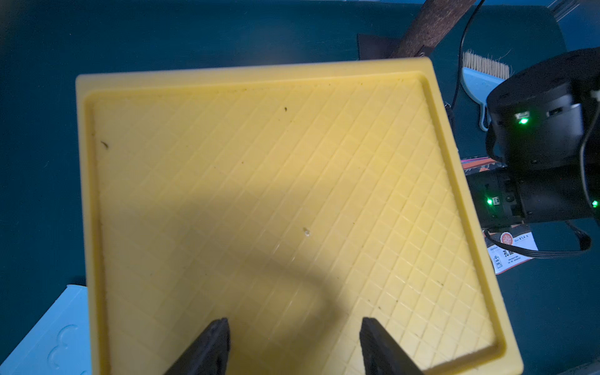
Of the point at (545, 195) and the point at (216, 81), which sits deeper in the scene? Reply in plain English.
From the camera's viewpoint, the farther of the point at (545, 195) and the point at (216, 81) is the point at (545, 195).
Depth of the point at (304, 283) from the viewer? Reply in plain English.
In camera coordinates, the point at (304, 283) has a depth of 110 mm.
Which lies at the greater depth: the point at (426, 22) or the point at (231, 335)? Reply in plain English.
Between the point at (426, 22) and the point at (231, 335), the one lying at greater depth is the point at (426, 22).
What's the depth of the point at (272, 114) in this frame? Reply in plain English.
The photo places the point at (272, 114) at a depth of 123 mm.
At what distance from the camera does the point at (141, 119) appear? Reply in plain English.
The range from the camera to the point at (141, 119) is 112 mm.
